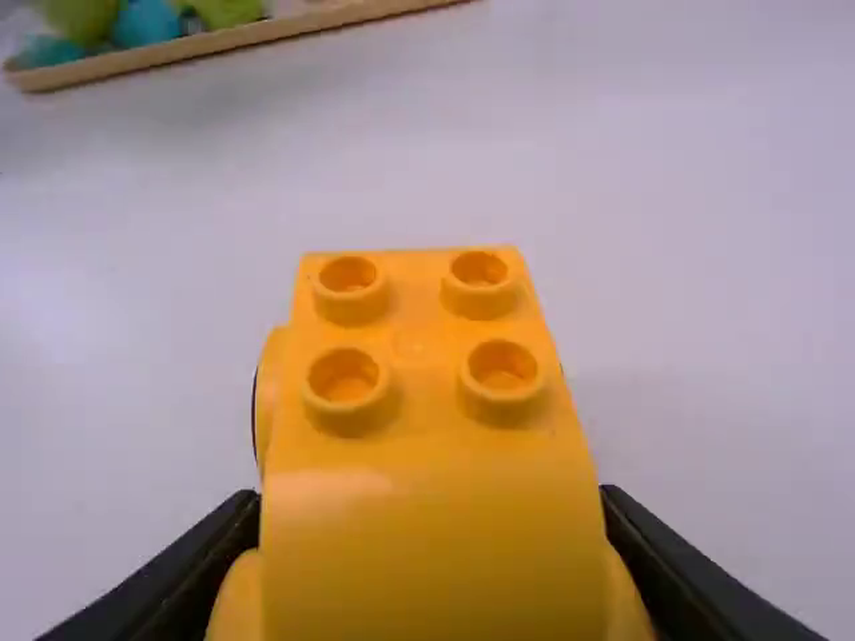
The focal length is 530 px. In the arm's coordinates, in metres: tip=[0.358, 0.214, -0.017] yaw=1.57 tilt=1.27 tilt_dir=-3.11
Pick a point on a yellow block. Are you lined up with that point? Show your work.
Yellow block: at (432, 510)
Spot straight below the gripper: (432, 518)
Gap right in the picture ≈ 0.003 m
Gap up in the picture ≈ -0.017 m
Picture right, in the arm's axes = (cos(yaw), sin(yaw)) = (cos(1.57), sin(1.57)) = (0.001, 1.000)
Picture up, in the arm's axes = (-sin(yaw), cos(yaw)) = (-1.000, 0.001)
Move = gap right · picture right + gap up · picture up = 0.003 · (0.001, 1.000) + (-0.017) · (-1.000, 0.001) = (0.017, 0.003) m
New position = tip + move = (0.358, 0.214) + (0.017, 0.003) = (0.375, 0.217) m
Length of the move = √(0.017² + 0.003²) = 0.017 m
Lined up (within 0.02 m)? 0.017 < 0.02, so yes
